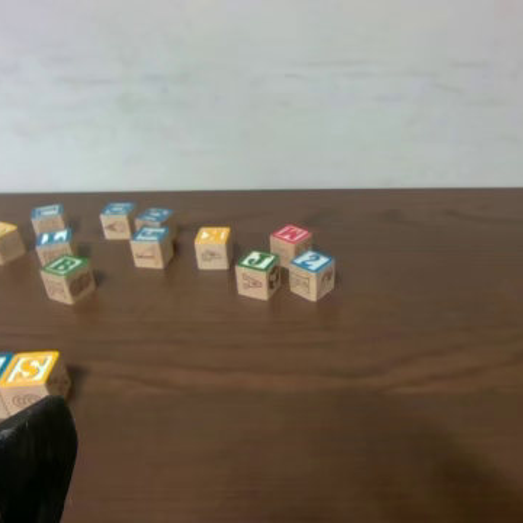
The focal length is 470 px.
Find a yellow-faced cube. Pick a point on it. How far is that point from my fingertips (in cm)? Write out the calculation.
Where the fingertips would meet: at (302, 432), depth ≈ 9.5 cm
Yellow-faced cube: at (212, 240), depth ≈ 44.3 cm
Ahead = object depth - fingertip depth = 44.3 - 9.5 = 34.8 cm
Right of the fingertips ≈ -8.4 cm
Down from the fingertips ≈ -5.2 cm
Straight-line distance = sqrt(ahead^2 + right^2 + down^2) = sqrt(34.8^2 + (-8.4)^2 + (-5.2)^2) = 36.2 cm
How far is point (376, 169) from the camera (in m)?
0.612
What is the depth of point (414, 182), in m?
0.621
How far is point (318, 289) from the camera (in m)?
0.407
